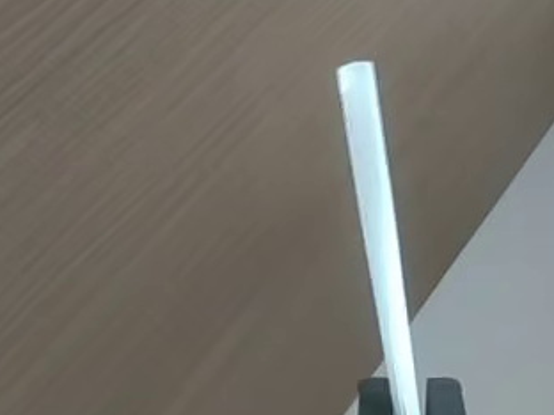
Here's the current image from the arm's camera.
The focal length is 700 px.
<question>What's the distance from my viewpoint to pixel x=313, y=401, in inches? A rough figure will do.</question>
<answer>It's 27 inches away.</answer>
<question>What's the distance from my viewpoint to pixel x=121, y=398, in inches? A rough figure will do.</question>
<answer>It's 18 inches away.</answer>
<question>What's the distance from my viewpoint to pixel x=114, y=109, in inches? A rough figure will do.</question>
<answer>It's 14 inches away.</answer>
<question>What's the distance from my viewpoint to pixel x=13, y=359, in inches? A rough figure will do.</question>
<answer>It's 15 inches away.</answer>
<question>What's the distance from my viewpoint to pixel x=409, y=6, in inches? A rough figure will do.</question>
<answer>It's 20 inches away.</answer>
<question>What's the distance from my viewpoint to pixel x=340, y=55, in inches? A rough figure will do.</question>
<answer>It's 19 inches away.</answer>
